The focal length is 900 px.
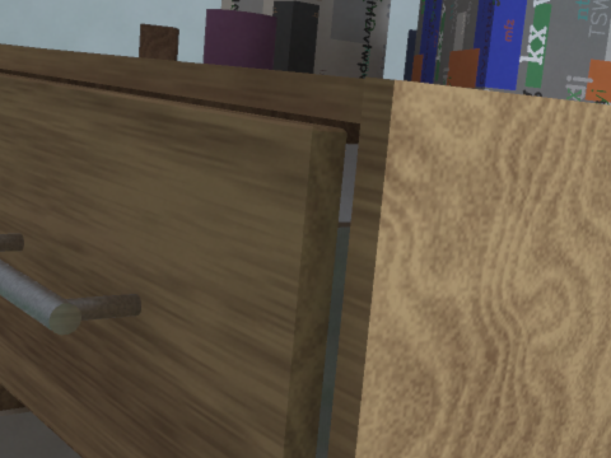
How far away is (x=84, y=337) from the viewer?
1.209 ft

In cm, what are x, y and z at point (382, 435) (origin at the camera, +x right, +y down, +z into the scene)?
(2.2, 5.9, 25.5)

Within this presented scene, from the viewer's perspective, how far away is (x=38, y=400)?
411 millimetres

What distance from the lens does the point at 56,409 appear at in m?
0.395

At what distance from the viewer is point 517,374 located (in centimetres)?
28.7

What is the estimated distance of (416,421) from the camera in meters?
0.262

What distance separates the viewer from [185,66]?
0.322m

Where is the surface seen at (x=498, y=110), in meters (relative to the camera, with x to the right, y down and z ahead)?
(0.056, -0.035, 0.258)

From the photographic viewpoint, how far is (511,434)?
291 millimetres

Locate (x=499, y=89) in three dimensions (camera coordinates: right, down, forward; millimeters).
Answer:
(76, -54, 346)

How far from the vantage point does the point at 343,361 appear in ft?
0.831

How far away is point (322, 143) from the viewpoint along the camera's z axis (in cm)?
24.6
